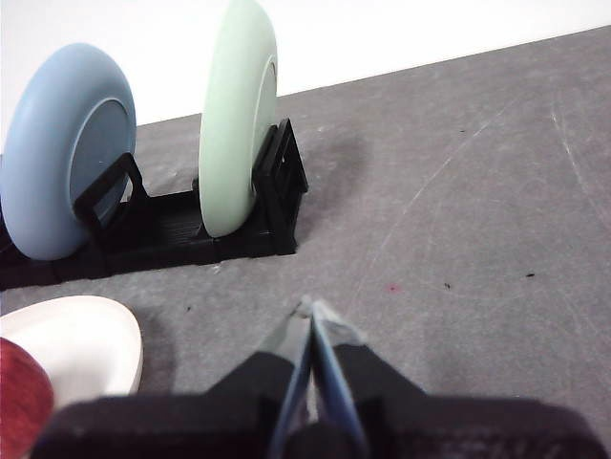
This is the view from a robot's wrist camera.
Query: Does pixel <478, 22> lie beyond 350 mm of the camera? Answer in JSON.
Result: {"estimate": true}
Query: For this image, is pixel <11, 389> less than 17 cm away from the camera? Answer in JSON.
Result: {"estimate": false}
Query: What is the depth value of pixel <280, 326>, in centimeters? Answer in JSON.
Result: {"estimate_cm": 10.9}
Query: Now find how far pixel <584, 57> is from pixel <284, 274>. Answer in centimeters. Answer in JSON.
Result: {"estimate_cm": 51.7}
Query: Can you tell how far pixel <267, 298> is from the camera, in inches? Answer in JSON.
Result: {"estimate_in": 12.9}
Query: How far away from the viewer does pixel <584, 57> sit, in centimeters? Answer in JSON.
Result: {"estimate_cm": 57.2}
